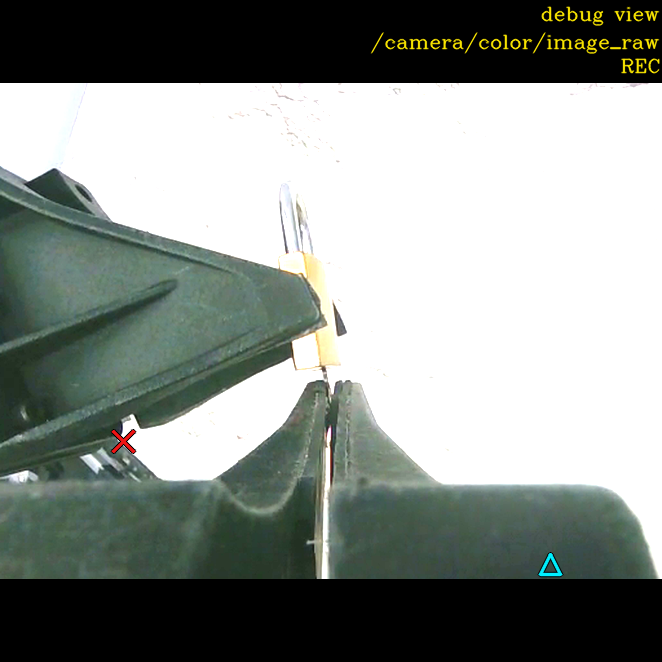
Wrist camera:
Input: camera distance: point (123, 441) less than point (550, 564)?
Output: no
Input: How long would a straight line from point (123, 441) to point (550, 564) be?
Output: The direct distance between point (123, 441) and point (550, 564) works out to 48.8 cm.
